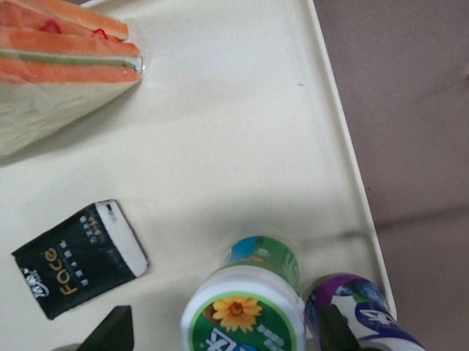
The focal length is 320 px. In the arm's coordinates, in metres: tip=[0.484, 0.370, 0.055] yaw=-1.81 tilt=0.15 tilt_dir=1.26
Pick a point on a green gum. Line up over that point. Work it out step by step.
Green gum: pixel (246, 325)
Spot straight below the gripper: (229, 307)
Offset right in the image ~ 0.011 m
Offset up in the image ~ 0.001 m
Image right, in the arm's axes = (cos(yaw), sin(yaw)) = (cos(-1.81), sin(-1.81)) = (-0.237, -0.972)
Image up, in the arm's axes = (-sin(yaw), cos(yaw)) = (0.972, -0.237)
Move = offset right * image right + offset up * image up = 0.011 * (-0.237, -0.972) + 0.001 * (0.972, -0.237) = (-0.002, -0.011) m
New position = tip + move = (0.484, 0.370) + (-0.002, -0.011) = (0.482, 0.359) m
Length of the move = sqrt((-0.002)**2 + (-0.011)**2) = 0.011 m
Lined up before the move (within 0.02 m)? 0.011 < 0.02, so yes
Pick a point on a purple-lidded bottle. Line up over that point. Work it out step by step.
Purple-lidded bottle: pixel (361, 319)
Spot straight below the gripper: (229, 307)
Offset right in the image ~ 0.062 m
Offset up in the image ~ -0.004 m
Image right, in the arm's axes = (cos(yaw), sin(yaw)) = (cos(-1.81), sin(-1.81)) = (-0.237, -0.972)
Image up, in the arm's axes = (-sin(yaw), cos(yaw)) = (0.972, -0.237)
Move = offset right * image right + offset up * image up = 0.062 * (-0.237, -0.972) + (-0.004) * (0.972, -0.237) = (-0.019, -0.059) m
New position = tip + move = (0.484, 0.370) + (-0.019, -0.059) = (0.465, 0.311) m
Length of the move = sqrt((-0.019)**2 + (-0.059)**2) = 0.062 m
Lined up before the move (within 0.02 m)? 0.062 >= 0.02, so no
